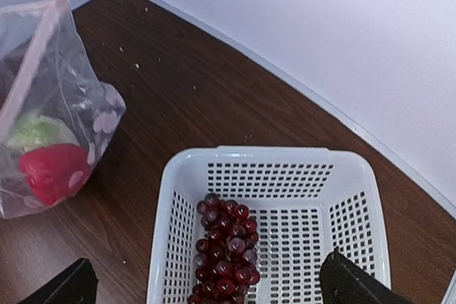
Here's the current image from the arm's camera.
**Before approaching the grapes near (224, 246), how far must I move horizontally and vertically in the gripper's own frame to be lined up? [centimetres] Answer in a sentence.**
The alignment correction needed for the grapes near (224, 246) in the gripper frame is 2.4 centimeters right and 18.1 centimeters down.

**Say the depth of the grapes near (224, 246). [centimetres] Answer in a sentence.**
In this image, the depth of the grapes near (224, 246) is roughly 32.6 centimeters.

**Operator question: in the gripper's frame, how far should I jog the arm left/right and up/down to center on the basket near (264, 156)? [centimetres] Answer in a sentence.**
The in-plane displacement from the gripper axis to the basket near (264, 156) amounts to 7.0 centimeters right and 7.3 centimeters down.

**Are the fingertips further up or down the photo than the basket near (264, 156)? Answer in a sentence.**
In the photo, the fingertips appear further down.

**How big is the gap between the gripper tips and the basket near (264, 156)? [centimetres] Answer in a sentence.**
The gap from the gripper tips to the basket near (264, 156) is around 24.0 centimeters.

